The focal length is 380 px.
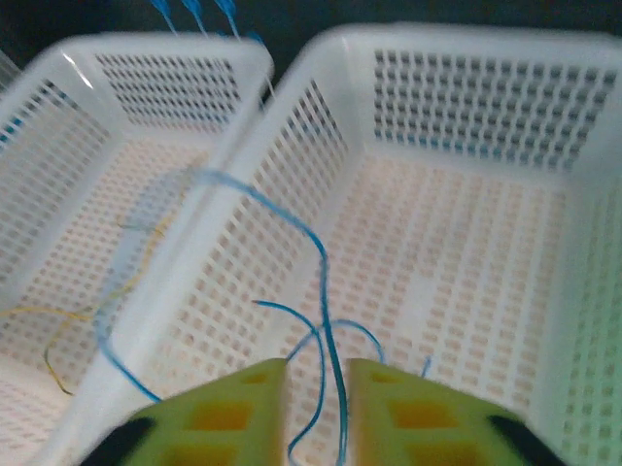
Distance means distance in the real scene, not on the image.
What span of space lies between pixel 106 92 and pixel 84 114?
0.034 metres

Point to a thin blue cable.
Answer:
[324, 292]

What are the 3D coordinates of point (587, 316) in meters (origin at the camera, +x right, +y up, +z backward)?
(0.172, -0.050, -0.236)

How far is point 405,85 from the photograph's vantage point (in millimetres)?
307

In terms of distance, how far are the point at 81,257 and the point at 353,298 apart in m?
0.272

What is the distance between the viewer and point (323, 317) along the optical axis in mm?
287

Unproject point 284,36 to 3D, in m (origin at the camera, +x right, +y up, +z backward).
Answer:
(-0.025, 0.179, -0.337)

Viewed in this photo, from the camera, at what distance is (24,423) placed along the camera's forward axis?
0.244 metres

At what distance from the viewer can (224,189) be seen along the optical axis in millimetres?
246

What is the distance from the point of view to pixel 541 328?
0.258 meters

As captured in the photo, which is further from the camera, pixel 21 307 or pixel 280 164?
pixel 21 307

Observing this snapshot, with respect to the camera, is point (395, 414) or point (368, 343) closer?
point (395, 414)

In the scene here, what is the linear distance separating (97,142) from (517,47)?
0.420 m

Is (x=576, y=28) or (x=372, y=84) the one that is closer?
(x=576, y=28)

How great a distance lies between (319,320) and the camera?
0.291m

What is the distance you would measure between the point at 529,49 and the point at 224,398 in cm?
28.8

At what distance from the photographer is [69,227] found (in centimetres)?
39.5

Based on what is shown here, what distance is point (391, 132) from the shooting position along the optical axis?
344 millimetres

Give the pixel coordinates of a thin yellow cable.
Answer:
[51,311]
